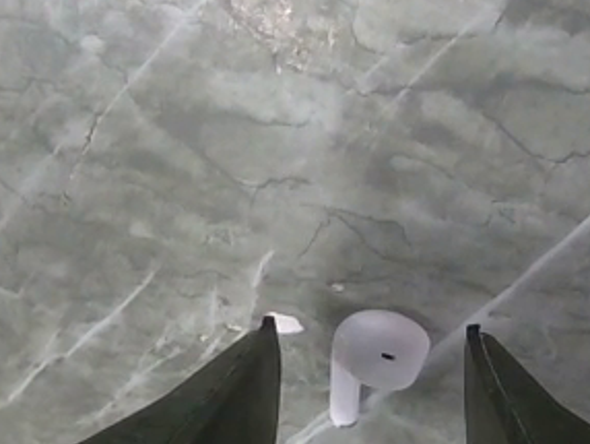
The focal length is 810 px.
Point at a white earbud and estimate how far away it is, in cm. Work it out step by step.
Location: (378, 347)
Edges: (331, 368), (419, 368)
Apparent span = 419 - 331 = 88 px
Physical span ≈ 1.8 cm
Depth = focal length · physical span / apparent span = 810 · 1.8 / 88 = 16.6 cm
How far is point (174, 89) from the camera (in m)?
0.150
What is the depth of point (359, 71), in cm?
14.3
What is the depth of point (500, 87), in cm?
14.1
